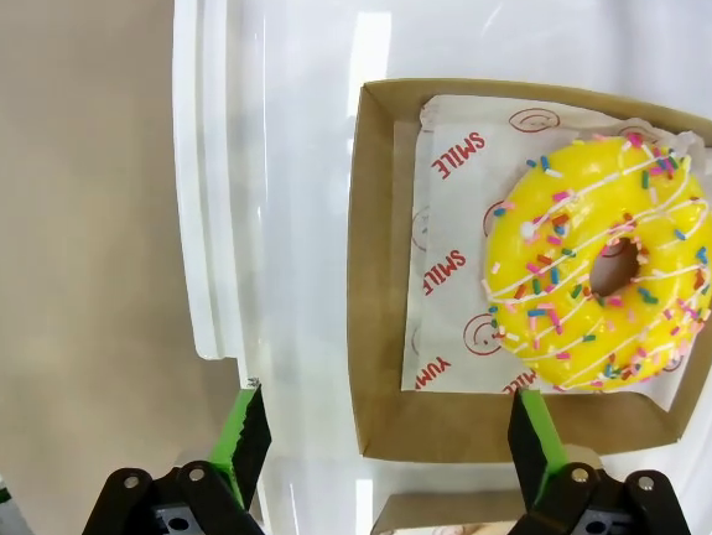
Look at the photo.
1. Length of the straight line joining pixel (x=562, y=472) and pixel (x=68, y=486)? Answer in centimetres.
30.8 centimetres.
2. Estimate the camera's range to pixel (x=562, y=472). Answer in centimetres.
9.0 centimetres.
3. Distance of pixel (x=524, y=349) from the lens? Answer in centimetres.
14.3 centimetres.
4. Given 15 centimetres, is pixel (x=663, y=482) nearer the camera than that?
Yes.
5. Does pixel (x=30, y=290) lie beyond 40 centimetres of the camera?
No.
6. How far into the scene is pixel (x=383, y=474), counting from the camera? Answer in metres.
0.198 metres.
